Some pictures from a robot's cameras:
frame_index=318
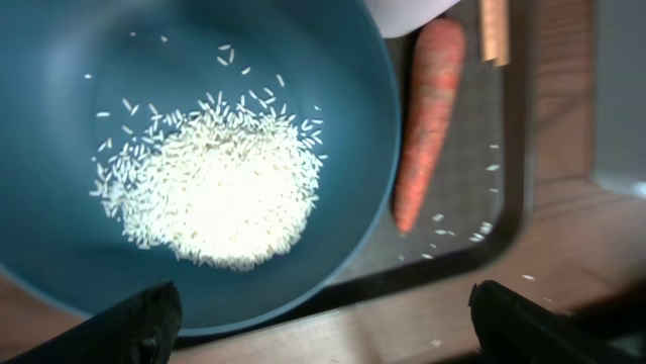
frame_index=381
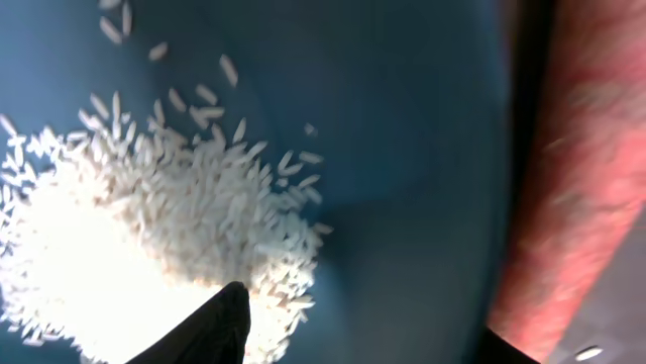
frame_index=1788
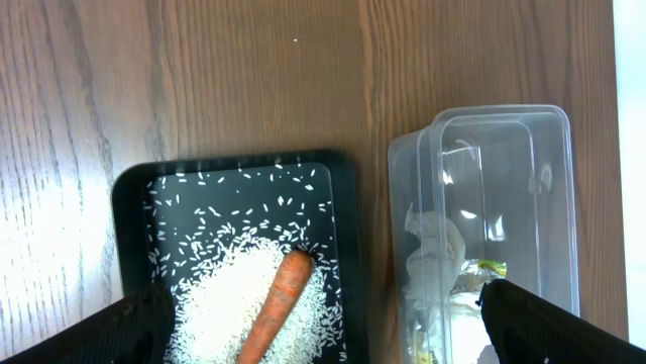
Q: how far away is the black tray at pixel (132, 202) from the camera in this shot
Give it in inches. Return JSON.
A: {"estimate_in": 10.3}
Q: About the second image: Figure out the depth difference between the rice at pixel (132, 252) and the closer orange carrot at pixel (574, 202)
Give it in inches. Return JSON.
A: {"estimate_in": 1.1}
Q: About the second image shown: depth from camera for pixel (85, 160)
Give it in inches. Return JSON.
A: {"estimate_in": 3.8}
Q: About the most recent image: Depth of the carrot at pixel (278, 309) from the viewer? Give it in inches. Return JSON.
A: {"estimate_in": 11.2}
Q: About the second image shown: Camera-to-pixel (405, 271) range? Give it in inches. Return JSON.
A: {"estimate_in": 3.7}
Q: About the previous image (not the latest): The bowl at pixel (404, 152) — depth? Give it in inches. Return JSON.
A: {"estimate_in": 3.3}
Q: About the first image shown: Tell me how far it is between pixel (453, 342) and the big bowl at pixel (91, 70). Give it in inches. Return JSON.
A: {"estimate_in": 12.7}
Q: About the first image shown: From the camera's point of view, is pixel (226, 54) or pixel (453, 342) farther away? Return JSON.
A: {"estimate": "pixel (453, 342)"}
